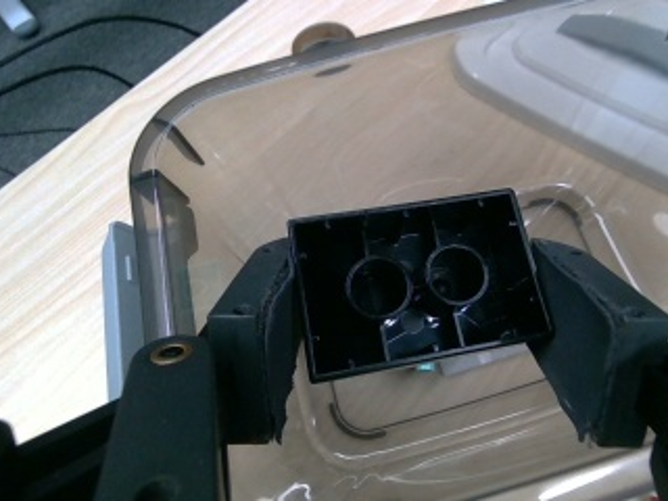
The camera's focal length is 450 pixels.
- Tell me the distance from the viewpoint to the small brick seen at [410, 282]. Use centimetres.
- Approximately 9.1 cm.
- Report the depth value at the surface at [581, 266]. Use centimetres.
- It's roughly 8.5 cm from the lens.
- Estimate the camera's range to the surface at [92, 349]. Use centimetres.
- The surface at [92, 349] sits about 27.8 cm away.
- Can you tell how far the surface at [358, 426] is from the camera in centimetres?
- I'd estimate 23.9 cm.
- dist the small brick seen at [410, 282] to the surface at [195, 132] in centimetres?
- approx 11.9 cm
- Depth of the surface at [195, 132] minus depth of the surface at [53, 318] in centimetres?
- Around -11.5 cm, I think.
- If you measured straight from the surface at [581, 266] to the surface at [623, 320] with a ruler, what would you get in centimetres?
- Around 2.0 cm.
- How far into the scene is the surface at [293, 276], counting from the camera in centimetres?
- Maybe 9.2 cm.
